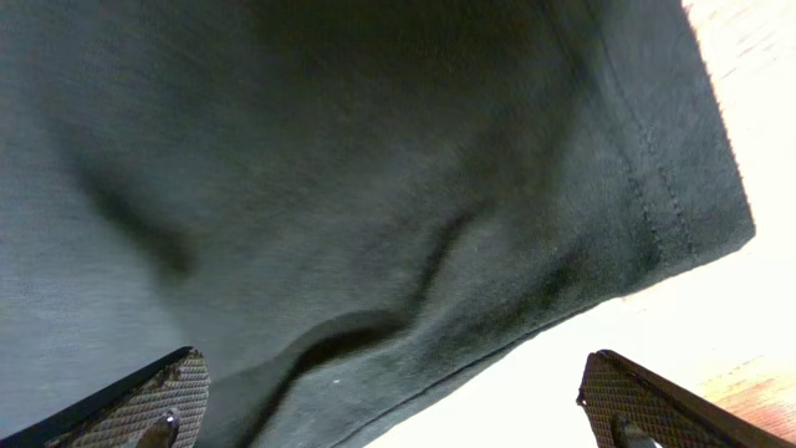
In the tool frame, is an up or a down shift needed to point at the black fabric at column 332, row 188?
up
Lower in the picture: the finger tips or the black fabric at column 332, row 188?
the finger tips
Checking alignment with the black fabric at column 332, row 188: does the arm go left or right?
left
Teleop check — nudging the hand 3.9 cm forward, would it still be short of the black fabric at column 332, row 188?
no
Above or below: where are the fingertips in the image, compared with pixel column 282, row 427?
above
